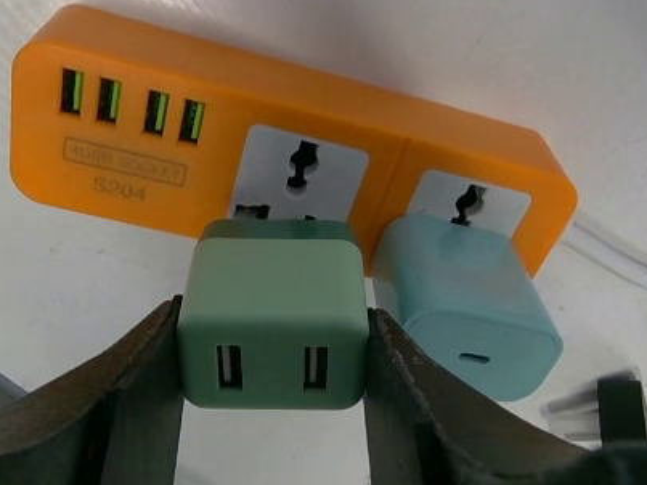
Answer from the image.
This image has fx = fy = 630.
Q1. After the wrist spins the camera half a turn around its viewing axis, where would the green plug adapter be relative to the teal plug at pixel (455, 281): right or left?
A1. Right

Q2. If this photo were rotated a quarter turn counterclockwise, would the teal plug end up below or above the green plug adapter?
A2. Above

